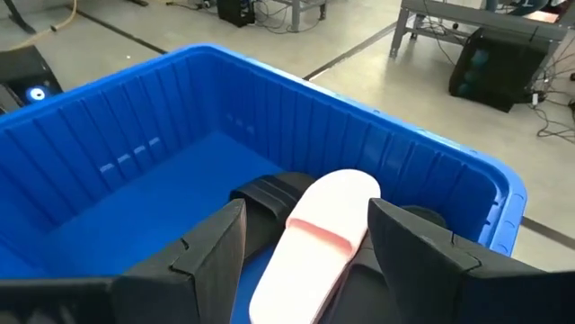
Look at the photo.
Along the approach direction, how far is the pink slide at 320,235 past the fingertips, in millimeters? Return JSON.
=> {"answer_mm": 222}
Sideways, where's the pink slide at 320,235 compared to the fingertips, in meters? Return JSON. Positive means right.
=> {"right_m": 0.033}
